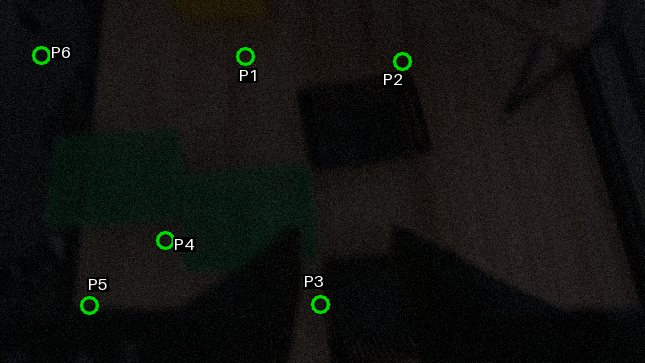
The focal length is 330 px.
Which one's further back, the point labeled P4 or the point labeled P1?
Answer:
the point labeled P1
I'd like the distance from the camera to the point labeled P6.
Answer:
139.5cm
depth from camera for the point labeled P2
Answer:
49.8cm
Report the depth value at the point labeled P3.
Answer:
41.0cm
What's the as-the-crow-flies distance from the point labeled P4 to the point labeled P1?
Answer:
29.0cm
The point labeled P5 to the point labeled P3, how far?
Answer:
29.1cm
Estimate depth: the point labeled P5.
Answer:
40.5cm
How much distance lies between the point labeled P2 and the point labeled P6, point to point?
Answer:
164.5cm
